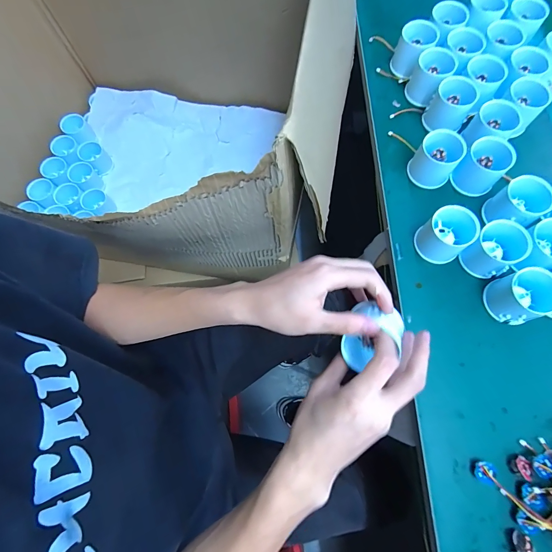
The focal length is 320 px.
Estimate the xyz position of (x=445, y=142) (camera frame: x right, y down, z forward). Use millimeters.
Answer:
(211, -167, 394)

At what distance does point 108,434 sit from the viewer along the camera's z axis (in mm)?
287

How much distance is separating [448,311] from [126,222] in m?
0.414

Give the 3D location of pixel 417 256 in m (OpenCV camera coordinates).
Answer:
(0.181, -0.025, 0.402)

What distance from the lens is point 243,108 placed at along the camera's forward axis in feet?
2.389

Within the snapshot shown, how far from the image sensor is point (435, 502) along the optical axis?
321mm

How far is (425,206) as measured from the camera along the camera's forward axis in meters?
0.423

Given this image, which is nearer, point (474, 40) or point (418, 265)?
point (418, 265)

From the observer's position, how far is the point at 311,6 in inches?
11.94

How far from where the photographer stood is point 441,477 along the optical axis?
32.6 centimetres

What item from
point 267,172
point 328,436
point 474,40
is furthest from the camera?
point 474,40

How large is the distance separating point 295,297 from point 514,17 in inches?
21.09

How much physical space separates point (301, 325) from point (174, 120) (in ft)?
2.171

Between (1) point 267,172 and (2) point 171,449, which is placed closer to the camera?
(1) point 267,172

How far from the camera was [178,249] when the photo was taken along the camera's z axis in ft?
1.593

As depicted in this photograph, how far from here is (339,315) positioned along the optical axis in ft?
0.897

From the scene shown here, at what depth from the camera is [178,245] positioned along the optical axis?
472 mm

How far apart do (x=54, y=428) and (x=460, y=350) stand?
0.398 metres

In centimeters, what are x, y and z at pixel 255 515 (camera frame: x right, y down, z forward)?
(-1.7, 20.4, 26.9)

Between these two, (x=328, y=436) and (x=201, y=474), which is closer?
(x=328, y=436)

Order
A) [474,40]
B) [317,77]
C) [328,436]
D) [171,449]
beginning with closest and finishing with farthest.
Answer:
[328,436] < [317,77] < [171,449] < [474,40]

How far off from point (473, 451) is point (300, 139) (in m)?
0.364

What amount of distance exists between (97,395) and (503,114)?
56.8cm
